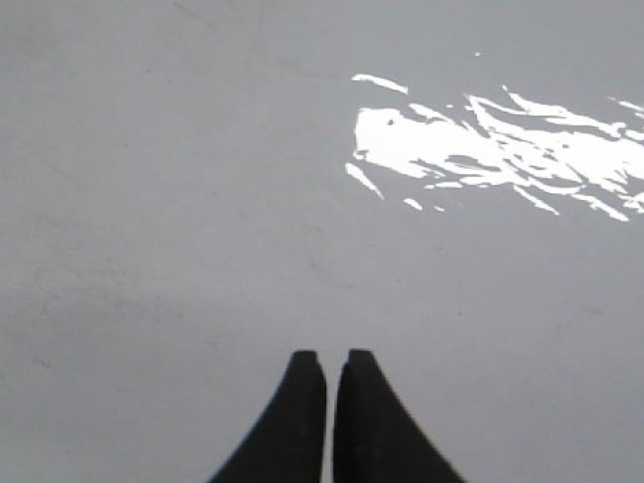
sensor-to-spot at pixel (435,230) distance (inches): 8.4
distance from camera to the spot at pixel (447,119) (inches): 8.9
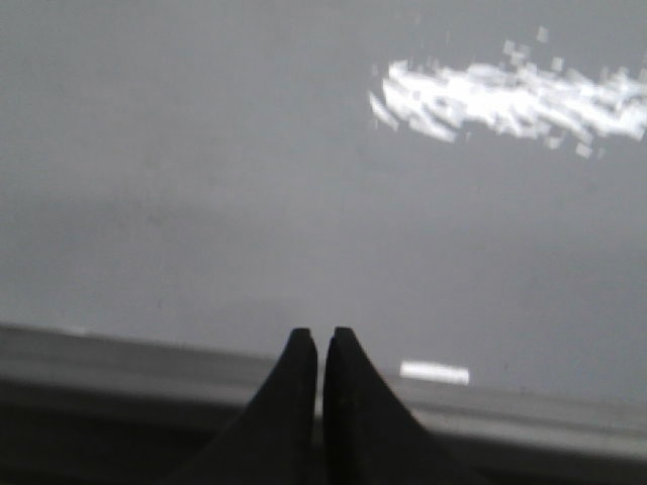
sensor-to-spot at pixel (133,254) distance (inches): 7.3
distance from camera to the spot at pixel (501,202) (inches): 7.3
